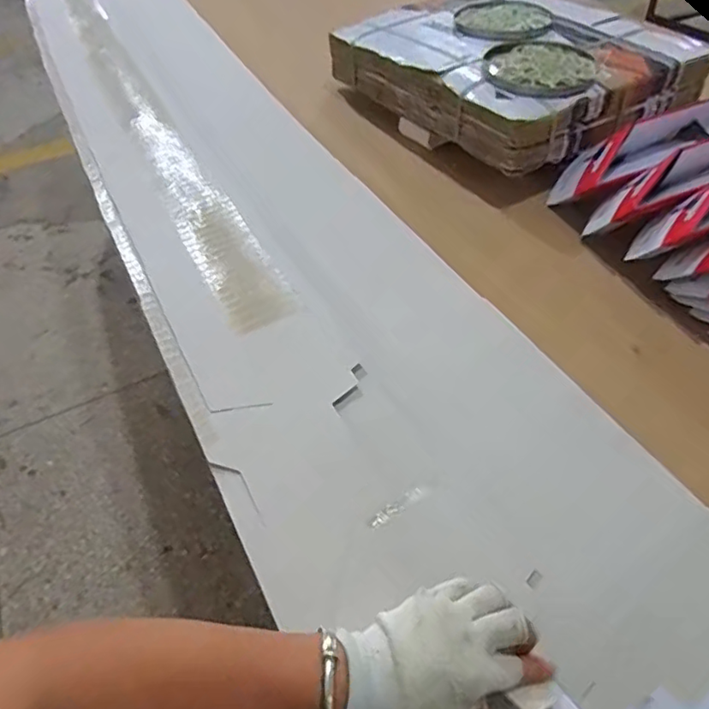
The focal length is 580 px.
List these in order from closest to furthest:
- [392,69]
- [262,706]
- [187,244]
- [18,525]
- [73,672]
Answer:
[73,672] → [262,706] → [187,244] → [392,69] → [18,525]

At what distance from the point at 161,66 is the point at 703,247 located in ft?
5.194

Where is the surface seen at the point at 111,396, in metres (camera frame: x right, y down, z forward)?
(-0.676, 0.118, 1.604)

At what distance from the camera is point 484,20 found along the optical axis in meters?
1.022

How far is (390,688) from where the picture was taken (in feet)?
1.232

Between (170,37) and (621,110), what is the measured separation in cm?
134.4

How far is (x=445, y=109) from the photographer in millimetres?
913

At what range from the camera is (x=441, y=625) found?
0.394 metres

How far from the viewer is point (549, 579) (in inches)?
18.54

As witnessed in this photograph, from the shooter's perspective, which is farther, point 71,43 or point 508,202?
point 71,43

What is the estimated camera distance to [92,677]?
30.6 centimetres

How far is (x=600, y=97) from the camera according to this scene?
83.7 centimetres

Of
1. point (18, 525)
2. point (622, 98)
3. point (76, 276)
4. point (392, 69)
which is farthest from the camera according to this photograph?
point (76, 276)

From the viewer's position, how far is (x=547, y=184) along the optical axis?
2.885ft

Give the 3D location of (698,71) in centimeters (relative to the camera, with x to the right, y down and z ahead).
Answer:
(57.3, -47.2, 95.7)

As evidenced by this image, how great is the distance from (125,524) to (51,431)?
39.0 cm

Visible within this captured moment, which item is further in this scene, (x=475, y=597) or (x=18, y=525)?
(x=18, y=525)

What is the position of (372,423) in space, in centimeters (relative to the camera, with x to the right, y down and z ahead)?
(1.9, 6.9, 58.2)

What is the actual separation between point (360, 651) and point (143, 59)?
1.762 meters

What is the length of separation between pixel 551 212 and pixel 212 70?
130.8 centimetres

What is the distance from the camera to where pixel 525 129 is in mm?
802

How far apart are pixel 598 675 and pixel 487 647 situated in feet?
0.336
